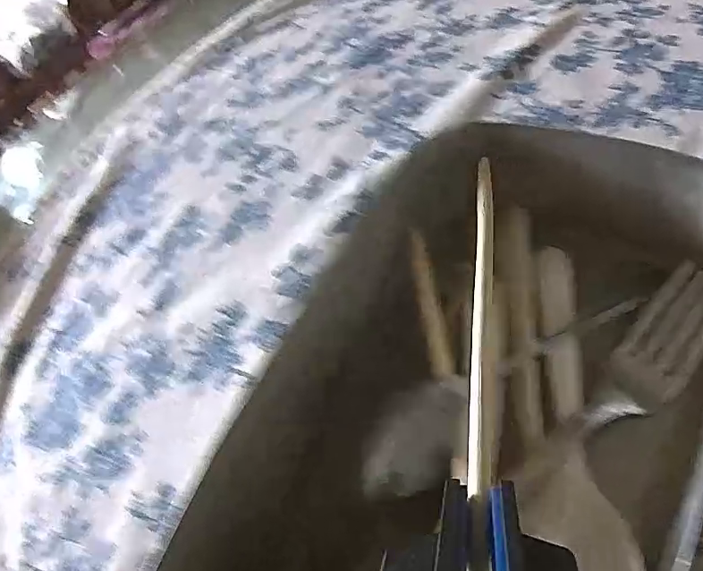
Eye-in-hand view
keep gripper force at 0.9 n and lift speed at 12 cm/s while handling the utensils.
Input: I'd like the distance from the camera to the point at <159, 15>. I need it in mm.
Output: 772 mm.
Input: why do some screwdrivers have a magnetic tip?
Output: it holds steel screws on the tip so they're less likely to fall off while you line them up.
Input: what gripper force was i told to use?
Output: 0.9 n
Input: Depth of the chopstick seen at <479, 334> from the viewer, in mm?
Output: 150 mm.
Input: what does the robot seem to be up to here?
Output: picking up or putting away a thin stick
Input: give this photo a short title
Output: gripper over a bin of utensils
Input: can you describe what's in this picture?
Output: a gripper with dark jaws is holding a thin, light-coloured stick over a grey container. inside the container are a fork, some other utensils and a few stick-like pieces. the container sits on a white cloth with a blue floral pattern.
